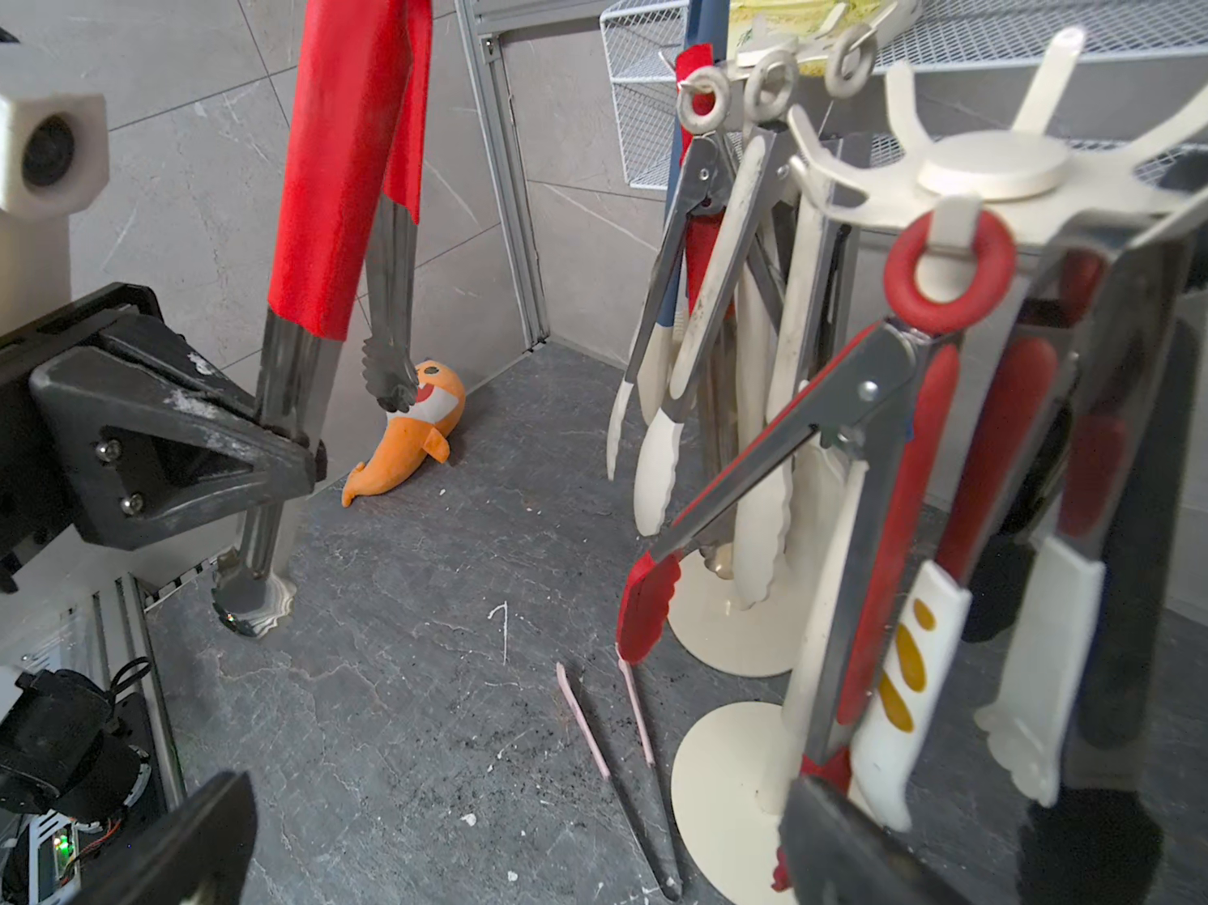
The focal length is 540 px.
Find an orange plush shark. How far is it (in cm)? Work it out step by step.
Position in the image: (421, 427)
Edges: (382, 492), (456, 375)
Size in the image = √((456 − 382)² + (492 − 375)²) = 138 px
Real size ≈ 18.0 cm
Distance from the camera = focal length × real size / size in the image = 540 × 18.0 / 138 = 70.4 cm
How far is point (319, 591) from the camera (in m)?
0.64
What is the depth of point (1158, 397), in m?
0.11
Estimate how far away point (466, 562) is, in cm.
62.0
